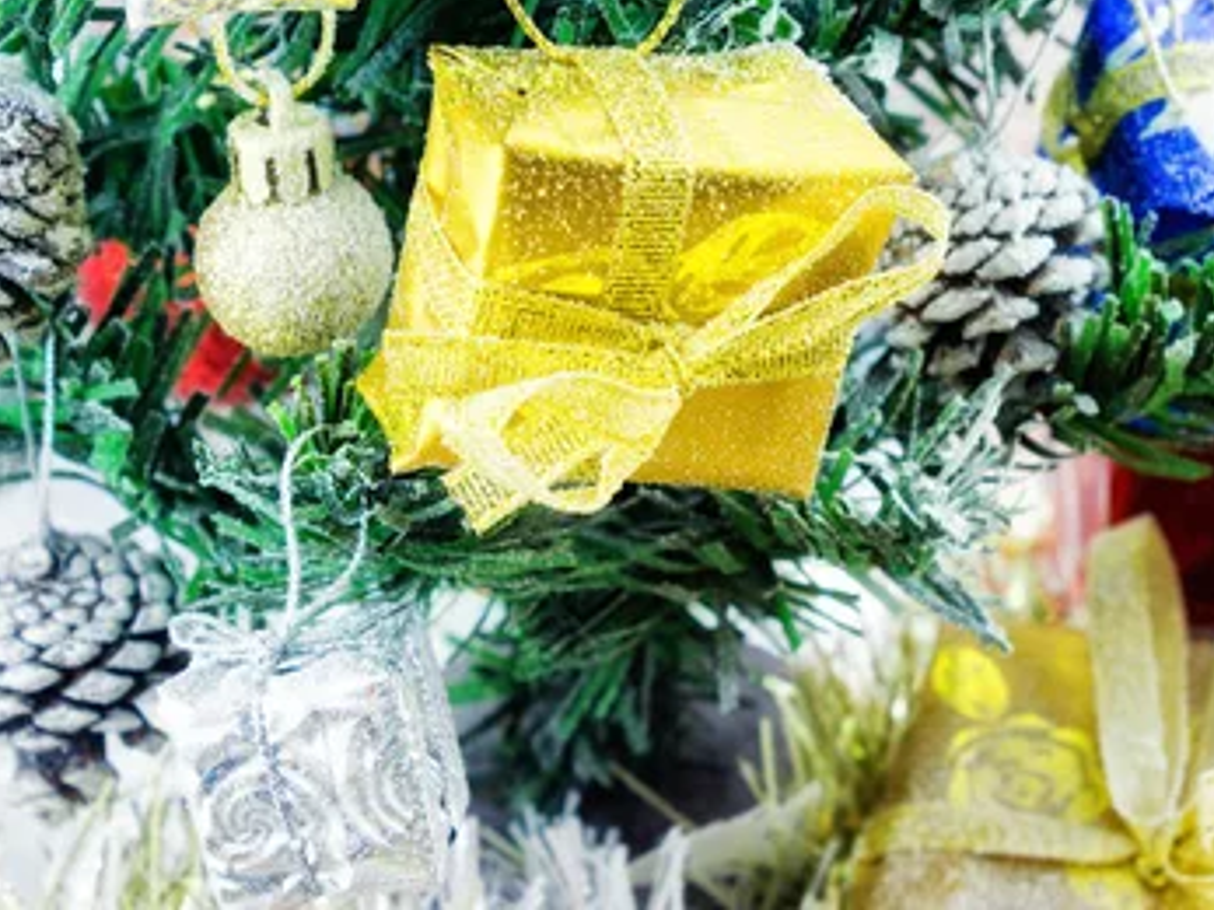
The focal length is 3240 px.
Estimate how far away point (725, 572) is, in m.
0.43
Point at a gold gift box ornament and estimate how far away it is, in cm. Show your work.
Pixel: (634, 260)
Endpoints: (474, 526), (774, 50)
Apparent size = sqrt((774 - 474)^2 + (526 - 50)^2) = 563 px
Actual size: about 6.4 cm
Distance from the camera = focal length * actual size / apparent size = 3240 * 6.4 / 563 = 36.8 cm
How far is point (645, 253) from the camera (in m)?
0.36
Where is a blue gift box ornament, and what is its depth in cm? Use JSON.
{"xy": [1212, 120], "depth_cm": 43.7}
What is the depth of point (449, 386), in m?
0.37
